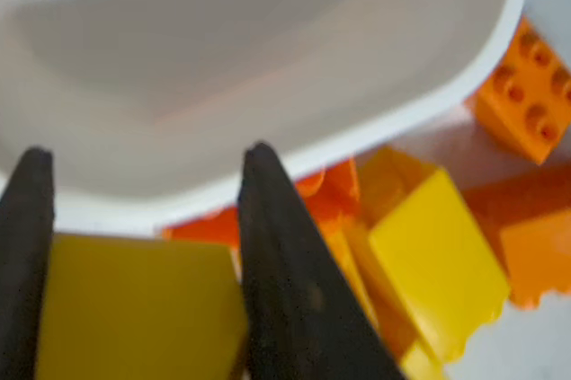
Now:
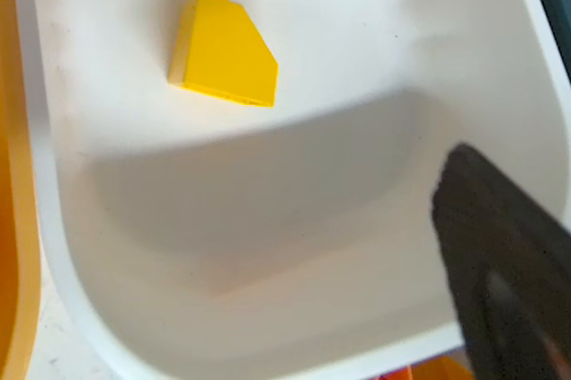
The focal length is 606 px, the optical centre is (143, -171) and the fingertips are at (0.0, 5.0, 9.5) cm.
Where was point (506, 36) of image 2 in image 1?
out of view
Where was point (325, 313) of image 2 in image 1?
[266, 120]
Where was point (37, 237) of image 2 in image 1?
out of view
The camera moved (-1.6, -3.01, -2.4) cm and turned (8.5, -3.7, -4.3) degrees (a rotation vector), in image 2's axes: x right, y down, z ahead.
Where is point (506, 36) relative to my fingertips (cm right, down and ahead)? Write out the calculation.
Same point in image 1: out of view, so can't triangulate
Depth ≈ 20.2 cm
Right of the camera ≈ 12.1 cm
Down from the camera ≈ 6.5 cm
Offset = (right, down, depth) − fingertips = (12.1, 6.5, 20.2) − (0.0, 5.0, 9.5) = (12.1, 1.5, 10.7) cm
Would the fingertips close on that exact spot? no
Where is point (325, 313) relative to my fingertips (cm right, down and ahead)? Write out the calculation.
Same point in image 1: (266, 120)
Lens distortion: small, but non-square pixels can throw off triangulation
Depth ≈ 17.5 cm
Right of the camera ≈ 5.3 cm
Down from the camera ≈ 13.1 cm
Offset = (right, down, depth) − fingertips = (5.3, 13.1, 17.5) − (0.0, 5.0, 9.5) = (5.3, 8.1, 8.0) cm
Would the fingertips close on that exact spot? no
